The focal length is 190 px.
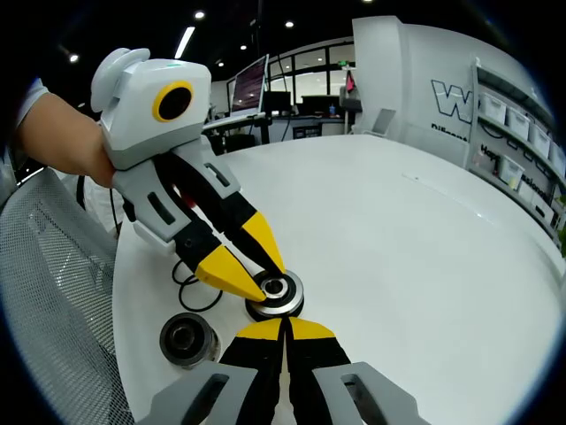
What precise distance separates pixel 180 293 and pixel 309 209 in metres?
0.189

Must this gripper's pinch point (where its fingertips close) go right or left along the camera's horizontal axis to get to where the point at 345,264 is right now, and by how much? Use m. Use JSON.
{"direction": "right", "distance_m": 0.054}

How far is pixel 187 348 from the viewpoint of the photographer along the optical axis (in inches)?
3.48

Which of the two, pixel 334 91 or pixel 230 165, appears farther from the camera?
pixel 334 91

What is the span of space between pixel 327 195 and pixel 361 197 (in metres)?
0.056

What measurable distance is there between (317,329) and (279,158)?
1.508ft

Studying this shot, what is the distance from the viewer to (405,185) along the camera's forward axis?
1.092ft

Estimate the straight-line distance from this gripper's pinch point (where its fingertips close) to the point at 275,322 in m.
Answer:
0.032

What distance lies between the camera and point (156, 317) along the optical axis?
0.398ft

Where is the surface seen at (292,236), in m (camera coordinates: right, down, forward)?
(0.008, 0.011, 0.208)

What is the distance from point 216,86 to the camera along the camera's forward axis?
389.8 cm

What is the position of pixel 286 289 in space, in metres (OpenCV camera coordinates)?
(0.002, 0.044, 0.127)

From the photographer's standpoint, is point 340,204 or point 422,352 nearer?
point 422,352

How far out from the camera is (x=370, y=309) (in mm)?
130

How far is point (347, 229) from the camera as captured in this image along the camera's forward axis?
216mm

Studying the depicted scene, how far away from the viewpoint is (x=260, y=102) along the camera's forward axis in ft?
1.754

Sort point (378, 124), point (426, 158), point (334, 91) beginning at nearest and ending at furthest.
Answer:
point (426, 158), point (378, 124), point (334, 91)

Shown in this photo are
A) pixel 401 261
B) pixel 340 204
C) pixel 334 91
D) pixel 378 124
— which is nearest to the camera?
pixel 401 261

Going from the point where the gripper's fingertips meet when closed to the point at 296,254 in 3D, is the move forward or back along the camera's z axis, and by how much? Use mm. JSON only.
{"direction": "forward", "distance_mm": 59}

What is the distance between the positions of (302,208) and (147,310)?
0.732ft

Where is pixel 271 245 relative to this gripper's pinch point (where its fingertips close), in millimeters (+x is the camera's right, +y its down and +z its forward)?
(-14, -48, 10)

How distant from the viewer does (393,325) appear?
11.4 cm

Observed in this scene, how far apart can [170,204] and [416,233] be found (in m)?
0.268

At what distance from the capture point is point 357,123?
2.152m

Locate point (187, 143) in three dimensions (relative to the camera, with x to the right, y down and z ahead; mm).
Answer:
(-73, -63, 119)

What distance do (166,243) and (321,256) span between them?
139 millimetres
